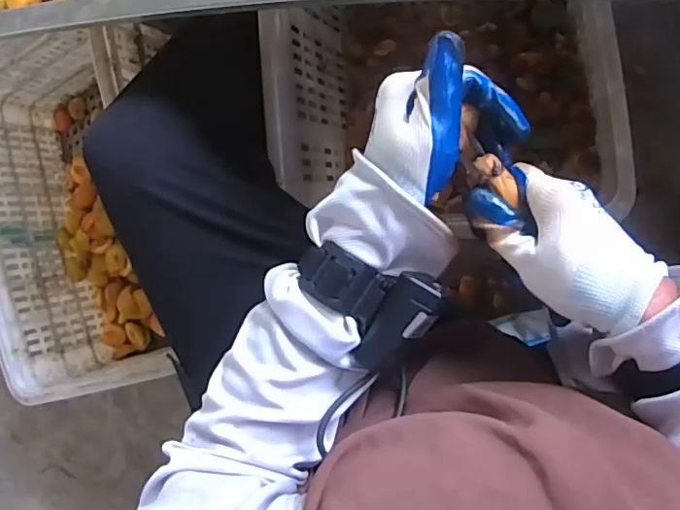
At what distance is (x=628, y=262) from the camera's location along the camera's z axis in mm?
330

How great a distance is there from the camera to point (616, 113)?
493 millimetres

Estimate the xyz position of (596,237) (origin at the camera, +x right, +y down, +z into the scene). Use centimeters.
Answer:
(15.4, -0.7, 33.6)

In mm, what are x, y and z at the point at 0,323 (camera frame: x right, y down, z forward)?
(-494, 118, 774)

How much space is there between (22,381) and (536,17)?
88.1cm

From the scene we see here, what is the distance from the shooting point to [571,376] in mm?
385

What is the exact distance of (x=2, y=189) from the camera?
2.794ft

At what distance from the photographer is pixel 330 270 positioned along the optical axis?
1.273 ft

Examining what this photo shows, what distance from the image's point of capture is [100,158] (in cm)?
45.9

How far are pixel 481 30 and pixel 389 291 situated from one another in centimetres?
48.7

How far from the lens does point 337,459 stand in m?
0.32

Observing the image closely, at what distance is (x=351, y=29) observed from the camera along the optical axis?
0.81m

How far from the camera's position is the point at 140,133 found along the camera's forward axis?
46.3 cm

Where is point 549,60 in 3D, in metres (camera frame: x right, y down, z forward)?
(0.253, -0.225, 0.653)
